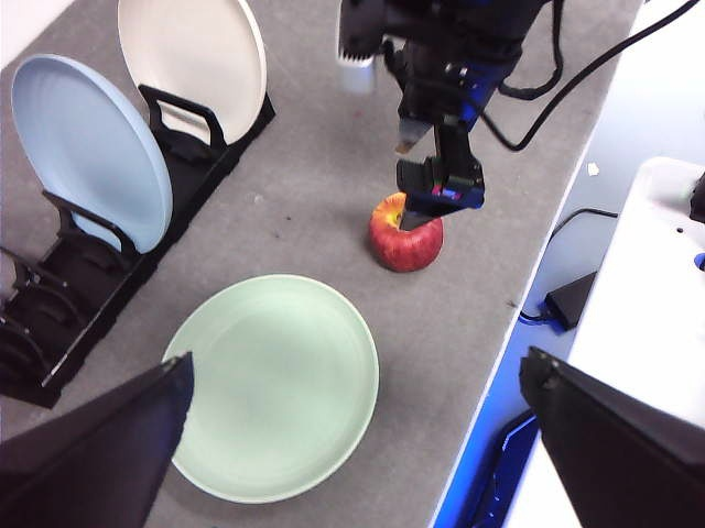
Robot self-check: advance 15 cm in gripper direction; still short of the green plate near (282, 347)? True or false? true
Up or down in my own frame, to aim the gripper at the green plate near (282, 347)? down
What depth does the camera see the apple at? approximately 44.8 cm
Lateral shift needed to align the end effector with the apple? right 3.6 cm
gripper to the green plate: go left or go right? left
